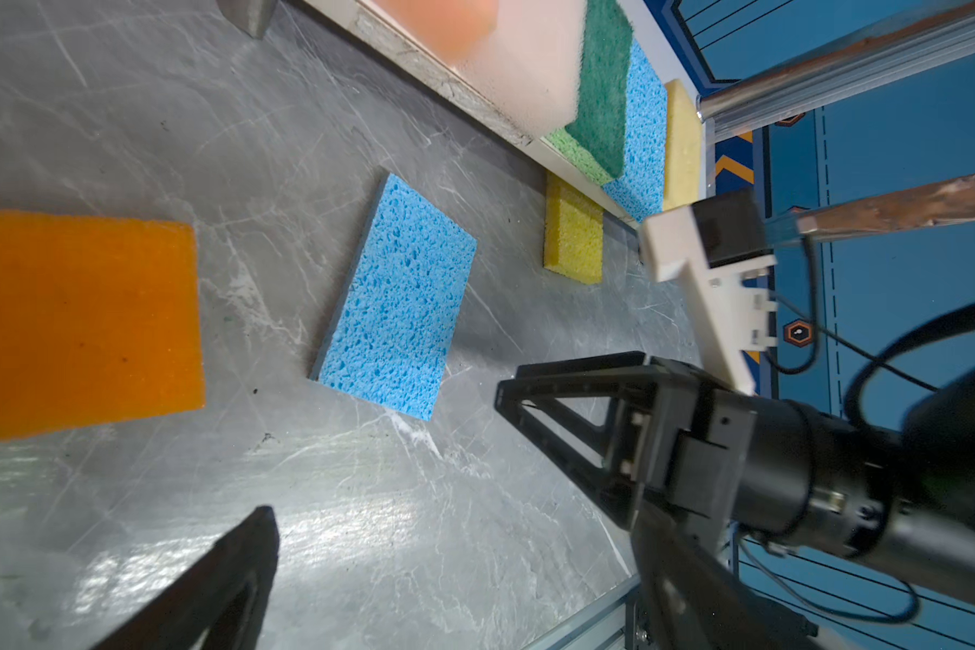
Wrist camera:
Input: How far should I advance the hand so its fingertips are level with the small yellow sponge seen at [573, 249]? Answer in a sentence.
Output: In the gripper's forward direction, the gap from the tips to the small yellow sponge seen at [573, 249] measures 0.263 m.
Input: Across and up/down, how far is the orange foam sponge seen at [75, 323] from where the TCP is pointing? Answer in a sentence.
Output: Aligning the claw with the orange foam sponge seen at [75, 323] in the gripper's frame takes 0.129 m left and 0.031 m up.
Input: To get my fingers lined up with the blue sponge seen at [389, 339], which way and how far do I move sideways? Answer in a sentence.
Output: The TCP must translate sideways to align with the blue sponge seen at [389, 339], by 0.037 m left.
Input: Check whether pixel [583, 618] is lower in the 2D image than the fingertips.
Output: Yes.
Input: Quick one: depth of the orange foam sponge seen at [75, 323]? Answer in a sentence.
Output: The camera depth at the orange foam sponge seen at [75, 323] is 0.125 m.
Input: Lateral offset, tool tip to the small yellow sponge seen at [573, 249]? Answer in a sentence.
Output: With respect to the gripper tips, the lateral displacement of the small yellow sponge seen at [573, 249] is 0.111 m right.
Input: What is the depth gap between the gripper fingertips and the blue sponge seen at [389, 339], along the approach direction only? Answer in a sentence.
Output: The blue sponge seen at [389, 339] lies ahead of the gripper tips, along the gripper axis, by 0.122 m.
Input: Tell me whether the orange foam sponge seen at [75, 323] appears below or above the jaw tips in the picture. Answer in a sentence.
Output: The orange foam sponge seen at [75, 323] appears above the jaw tips in the picture.
